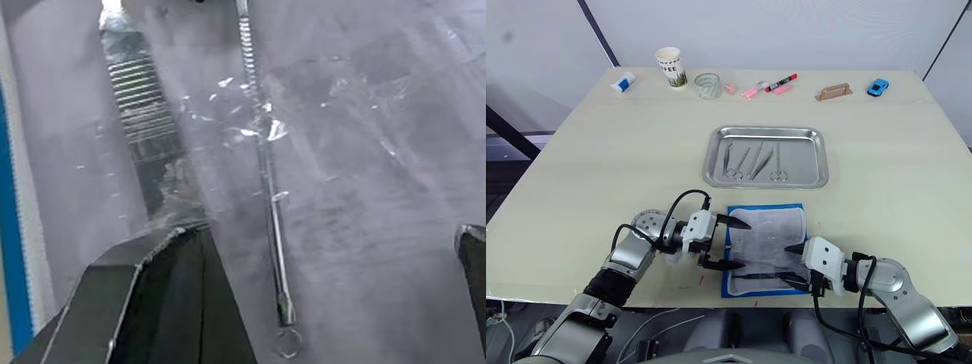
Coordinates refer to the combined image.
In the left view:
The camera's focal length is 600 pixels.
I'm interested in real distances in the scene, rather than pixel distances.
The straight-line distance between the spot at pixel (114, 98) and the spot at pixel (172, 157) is 2.1 cm.
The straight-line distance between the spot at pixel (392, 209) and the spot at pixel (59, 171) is 6.4 cm.
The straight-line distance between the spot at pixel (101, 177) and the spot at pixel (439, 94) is 7.2 cm.
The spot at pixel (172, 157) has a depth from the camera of 12.0 cm.
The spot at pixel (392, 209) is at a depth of 11.2 cm.
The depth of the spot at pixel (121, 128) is 12.4 cm.
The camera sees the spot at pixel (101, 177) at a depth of 11.7 cm.
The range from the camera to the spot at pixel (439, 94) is 12.7 cm.
